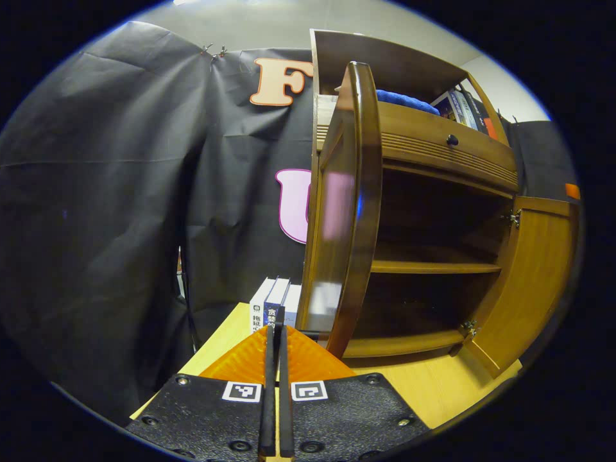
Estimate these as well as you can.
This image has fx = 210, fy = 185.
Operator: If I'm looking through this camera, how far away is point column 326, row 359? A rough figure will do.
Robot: 9cm
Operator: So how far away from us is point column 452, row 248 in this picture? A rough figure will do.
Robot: 57cm
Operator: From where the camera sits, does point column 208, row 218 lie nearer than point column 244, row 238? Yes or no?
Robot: Yes
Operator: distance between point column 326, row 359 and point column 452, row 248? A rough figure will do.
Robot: 68cm
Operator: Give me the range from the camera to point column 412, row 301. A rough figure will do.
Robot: 70cm
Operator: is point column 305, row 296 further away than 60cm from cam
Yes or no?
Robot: No
